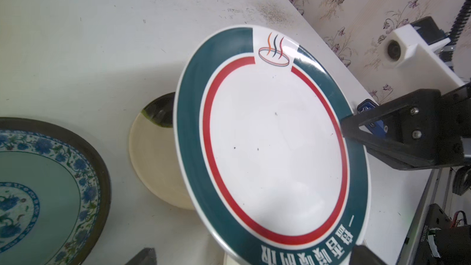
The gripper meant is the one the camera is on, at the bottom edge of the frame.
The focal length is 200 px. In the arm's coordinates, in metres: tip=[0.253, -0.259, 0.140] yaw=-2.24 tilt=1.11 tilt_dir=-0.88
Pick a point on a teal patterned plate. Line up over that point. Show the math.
Teal patterned plate: pixel (42, 181)
Going straight down, the gripper lands at: (246, 261)
Gap right in the picture ≈ -0.148 m
Gap up in the picture ≈ 0.064 m
Picture right, in the arm's axes = (cos(yaw), sin(yaw)) = (cos(-2.24), sin(-2.24)) = (-0.620, -0.784)
Picture up, in the arm's axes = (-sin(yaw), cos(yaw)) = (0.784, -0.620)
Move = gap right × picture right + gap up × picture up = -0.148 × (-0.620, -0.784) + 0.064 × (0.784, -0.620) = (0.142, 0.076) m
Goal = tip + move = (0.253, -0.259) + (0.142, 0.076) = (0.395, -0.183) m
Distance to move = √(0.142² + 0.076²) = 0.161 m
Lined up before the move (within 0.02 m)? 0.161 ≥ 0.02, so no
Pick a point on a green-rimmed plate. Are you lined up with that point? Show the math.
Green-rimmed plate: pixel (275, 173)
Going straight down, the gripper lands at: (246, 261)
Gap right in the picture ≈ 0.026 m
Gap up in the picture ≈ 0.055 m
Picture right, in the arm's axes = (cos(yaw), sin(yaw)) = (cos(-2.24), sin(-2.24)) = (-0.620, -0.784)
Picture up, in the arm's axes = (-sin(yaw), cos(yaw)) = (0.784, -0.620)
Move = gap right × picture right + gap up × picture up = 0.026 × (-0.620, -0.784) + 0.055 × (0.784, -0.620) = (0.027, -0.054) m
Goal = tip + move = (0.253, -0.259) + (0.027, -0.054) = (0.280, -0.313) m
Distance to move = √(0.027² + (-0.054)²) = 0.060 m
Lined up (within 0.02 m)? 0.060 ≥ 0.02, so no
